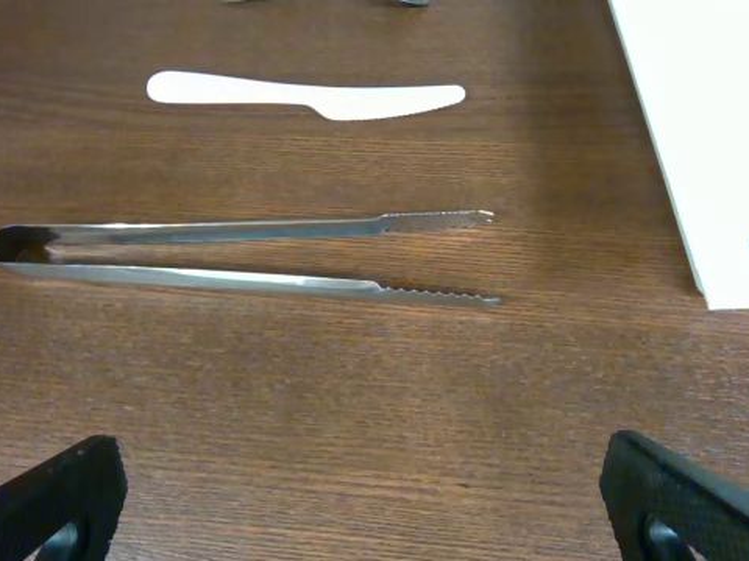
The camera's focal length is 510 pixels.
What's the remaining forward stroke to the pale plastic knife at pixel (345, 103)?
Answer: 21.0 centimetres
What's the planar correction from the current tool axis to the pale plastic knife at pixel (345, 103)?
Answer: 1.1 centimetres to the left, then 3.9 centimetres up
